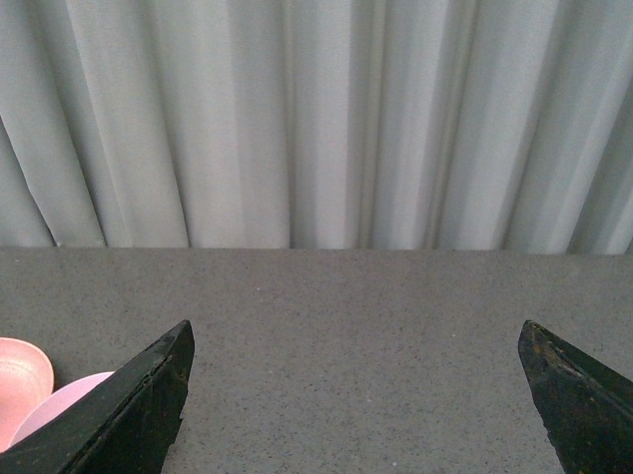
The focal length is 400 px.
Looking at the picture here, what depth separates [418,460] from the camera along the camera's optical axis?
1.212ft

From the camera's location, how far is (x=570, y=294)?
59.3 cm

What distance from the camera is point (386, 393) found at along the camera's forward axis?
43.5cm

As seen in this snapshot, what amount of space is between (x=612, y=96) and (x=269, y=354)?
0.606 metres

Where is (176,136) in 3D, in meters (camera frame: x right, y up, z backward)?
(-0.217, 0.156, -0.613)

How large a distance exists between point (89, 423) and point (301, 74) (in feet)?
1.925

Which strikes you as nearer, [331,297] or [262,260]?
[331,297]

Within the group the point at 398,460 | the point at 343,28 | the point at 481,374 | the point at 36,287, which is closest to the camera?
the point at 398,460

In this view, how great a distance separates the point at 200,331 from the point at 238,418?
0.473ft

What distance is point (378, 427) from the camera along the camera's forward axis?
0.399m

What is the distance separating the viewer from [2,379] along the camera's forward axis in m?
0.437

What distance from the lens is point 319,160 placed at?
2.096ft

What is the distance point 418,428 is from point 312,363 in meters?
0.137

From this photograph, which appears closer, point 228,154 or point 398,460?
point 398,460

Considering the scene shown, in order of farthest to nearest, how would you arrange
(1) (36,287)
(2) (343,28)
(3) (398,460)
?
(1) (36,287)
(2) (343,28)
(3) (398,460)

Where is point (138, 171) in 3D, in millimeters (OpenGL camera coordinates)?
(-272, 101, -604)

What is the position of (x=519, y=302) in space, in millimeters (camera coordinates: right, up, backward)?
(295, -96, -574)

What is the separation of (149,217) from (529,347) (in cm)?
65.0

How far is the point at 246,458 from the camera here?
1.206 feet

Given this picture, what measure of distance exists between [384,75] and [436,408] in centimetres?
46.8

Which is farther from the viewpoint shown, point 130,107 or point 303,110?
point 303,110

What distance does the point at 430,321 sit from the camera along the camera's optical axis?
0.534 metres

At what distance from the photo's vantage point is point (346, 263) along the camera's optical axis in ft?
2.154
